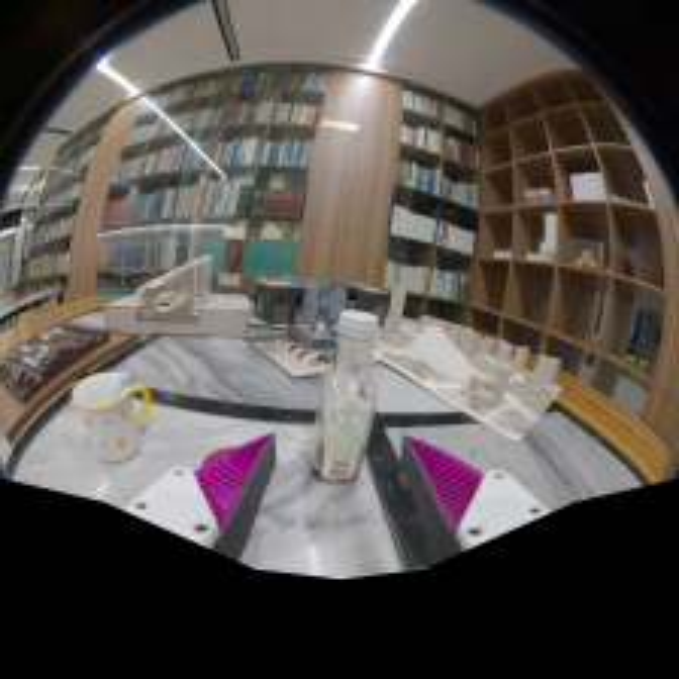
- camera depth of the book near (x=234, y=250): 208.2 cm
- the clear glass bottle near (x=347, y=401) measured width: 5.4 cm
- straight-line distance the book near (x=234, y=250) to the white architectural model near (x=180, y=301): 155.2 cm
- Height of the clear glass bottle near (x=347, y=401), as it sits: 20.2 cm
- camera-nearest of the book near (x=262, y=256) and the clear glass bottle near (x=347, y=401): the clear glass bottle
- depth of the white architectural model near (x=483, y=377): 73.3 cm
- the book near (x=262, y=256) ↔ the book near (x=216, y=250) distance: 43.3 cm
